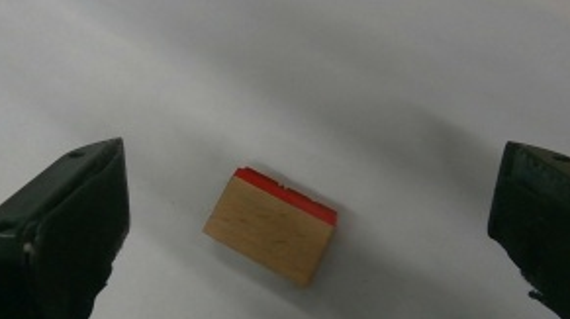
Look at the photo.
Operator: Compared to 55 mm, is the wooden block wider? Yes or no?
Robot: no
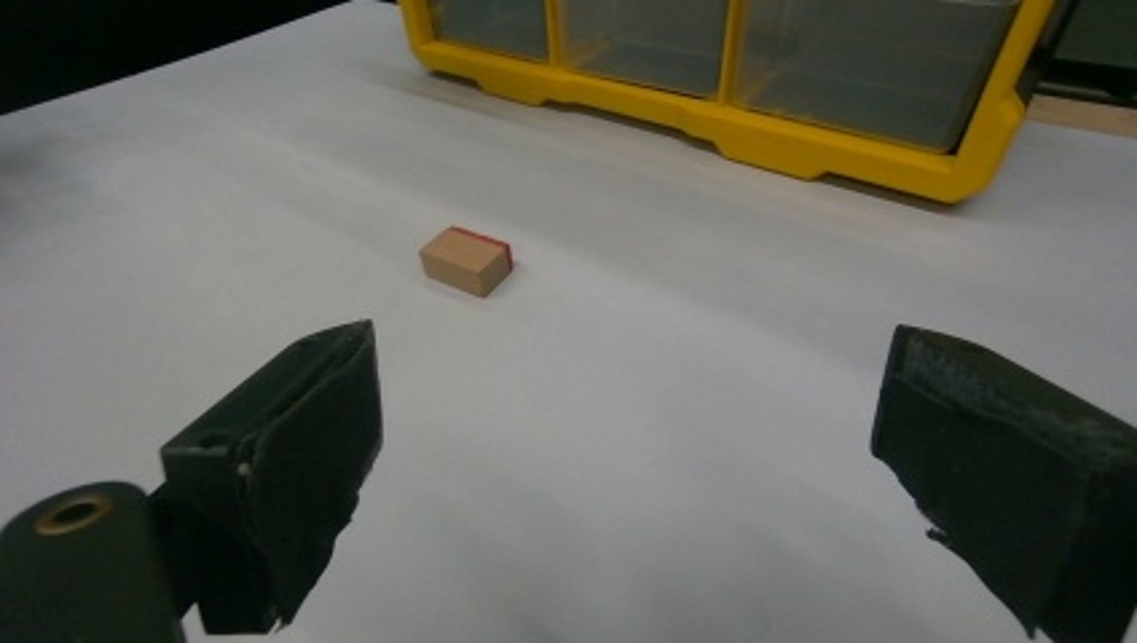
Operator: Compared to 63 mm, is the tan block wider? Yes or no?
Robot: no
